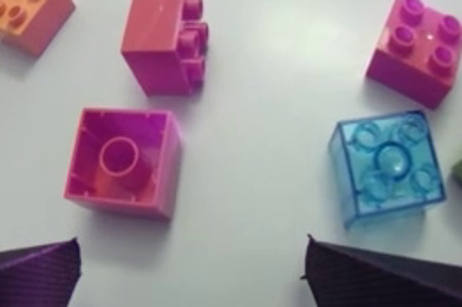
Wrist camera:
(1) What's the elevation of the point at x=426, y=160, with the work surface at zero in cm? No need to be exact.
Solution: 2
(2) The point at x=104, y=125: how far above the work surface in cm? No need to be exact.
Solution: 2
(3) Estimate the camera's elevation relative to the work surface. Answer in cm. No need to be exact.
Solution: 13
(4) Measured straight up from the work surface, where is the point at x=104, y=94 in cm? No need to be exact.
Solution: 0
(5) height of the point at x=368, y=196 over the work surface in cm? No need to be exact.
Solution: 2
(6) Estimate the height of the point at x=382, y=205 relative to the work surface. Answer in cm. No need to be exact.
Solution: 2
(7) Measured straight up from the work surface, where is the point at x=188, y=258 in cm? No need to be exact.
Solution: 0
